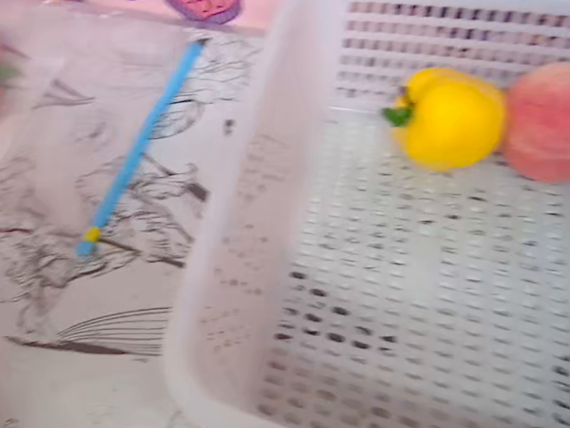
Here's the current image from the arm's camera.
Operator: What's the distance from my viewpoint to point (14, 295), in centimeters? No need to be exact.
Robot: The camera is 39 cm from point (14, 295).
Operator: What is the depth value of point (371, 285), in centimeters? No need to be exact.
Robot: 41 cm or so.
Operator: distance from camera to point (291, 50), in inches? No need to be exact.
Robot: Its depth is about 17 in.
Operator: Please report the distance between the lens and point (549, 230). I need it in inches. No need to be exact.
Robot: 18 in or so.
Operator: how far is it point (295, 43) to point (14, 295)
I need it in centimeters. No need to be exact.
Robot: They're about 29 cm apart.
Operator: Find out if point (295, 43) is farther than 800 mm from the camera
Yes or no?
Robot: No.
